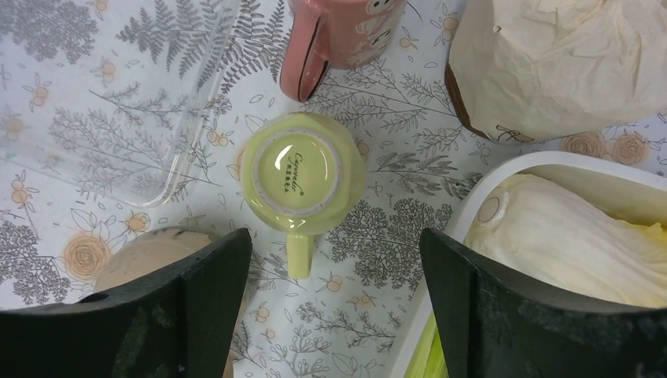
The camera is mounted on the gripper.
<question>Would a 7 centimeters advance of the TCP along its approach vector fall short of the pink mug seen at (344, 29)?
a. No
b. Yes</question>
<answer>b</answer>
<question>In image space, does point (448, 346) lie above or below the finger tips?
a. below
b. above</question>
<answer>a</answer>
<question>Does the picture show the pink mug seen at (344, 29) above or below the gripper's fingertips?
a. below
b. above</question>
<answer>b</answer>
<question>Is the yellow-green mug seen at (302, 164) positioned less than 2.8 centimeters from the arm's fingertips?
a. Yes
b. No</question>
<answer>b</answer>
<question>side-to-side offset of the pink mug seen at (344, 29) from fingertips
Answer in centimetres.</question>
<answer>right 0.5 centimeters</answer>
